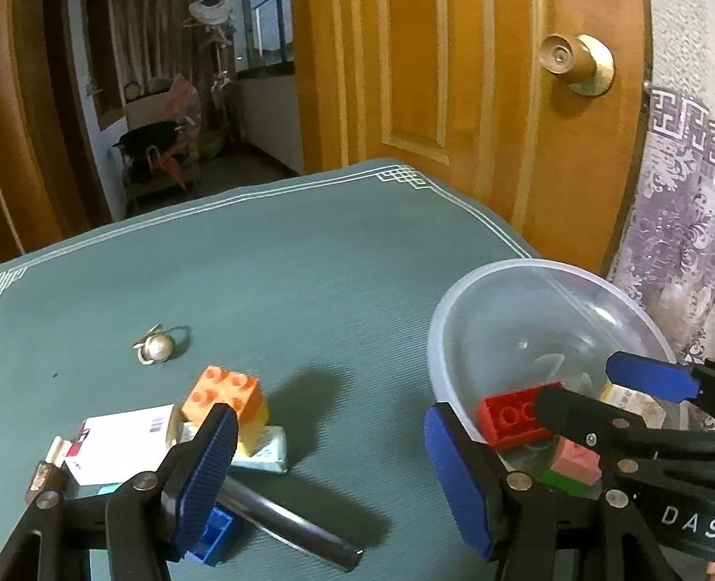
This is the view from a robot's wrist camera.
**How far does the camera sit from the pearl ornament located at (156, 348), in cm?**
24.8

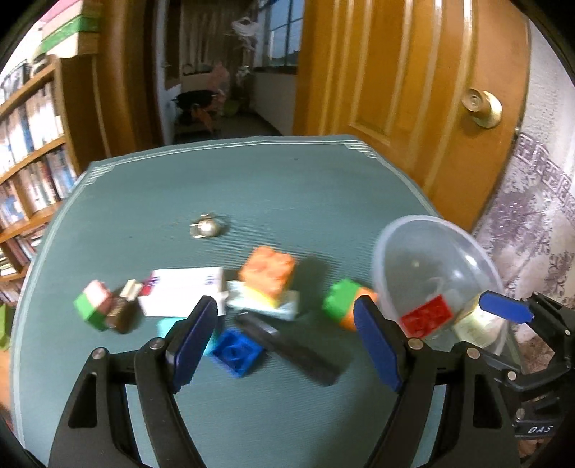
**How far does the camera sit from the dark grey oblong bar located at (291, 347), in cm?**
16.1

